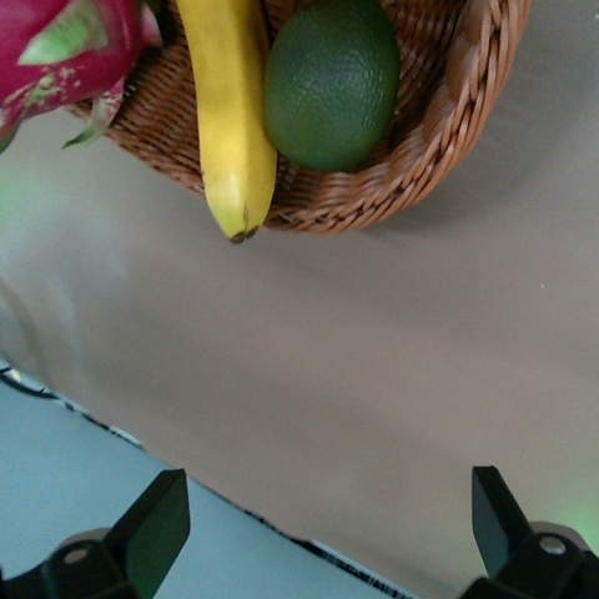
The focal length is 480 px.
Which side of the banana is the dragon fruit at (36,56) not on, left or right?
right
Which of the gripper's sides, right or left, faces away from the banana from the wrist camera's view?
right
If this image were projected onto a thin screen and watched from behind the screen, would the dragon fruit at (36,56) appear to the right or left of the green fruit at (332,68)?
right
